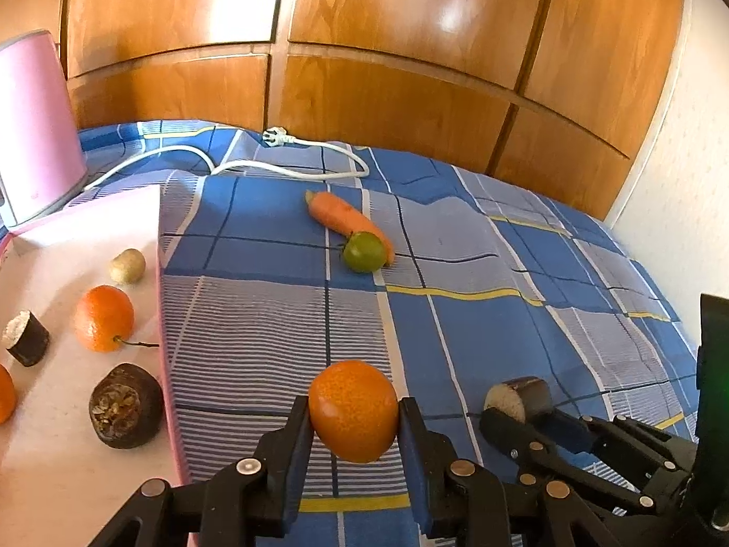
Suppose the picture is mirrored left-to-right. Is the dark round root then to the right or left of the carrot?
right

Compared with the carrot, does the dark round root need the focus ring turned more toward infinity?
no

Suppose a light puff of air blows the dark round root slightly toward the camera's left. Do the dark round root and the green fruit at 365,252 end up closer together or further apart?
further apart

When a scanner sweeps this picture from top to bottom, does it reach the dark round root later than the green fruit at 365,252?
yes

